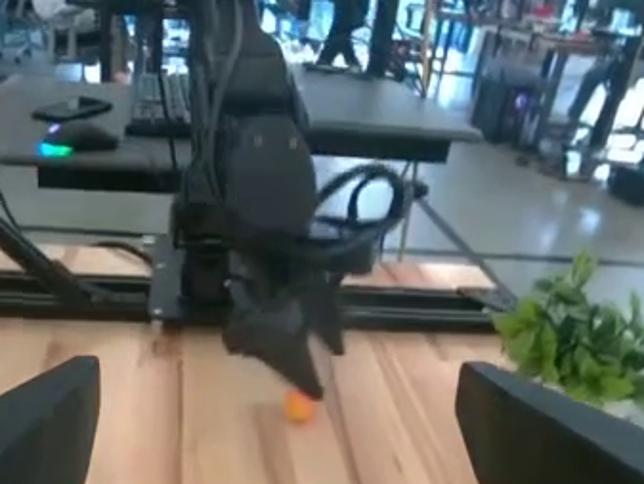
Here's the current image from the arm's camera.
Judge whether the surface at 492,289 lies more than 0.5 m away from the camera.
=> yes
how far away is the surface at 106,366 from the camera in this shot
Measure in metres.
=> 0.59 m
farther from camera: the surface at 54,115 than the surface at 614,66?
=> no
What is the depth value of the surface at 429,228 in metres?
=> 3.50 m
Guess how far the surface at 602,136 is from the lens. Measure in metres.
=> 4.69 m
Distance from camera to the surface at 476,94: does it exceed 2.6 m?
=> yes
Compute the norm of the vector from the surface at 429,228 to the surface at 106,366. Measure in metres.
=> 3.02 m
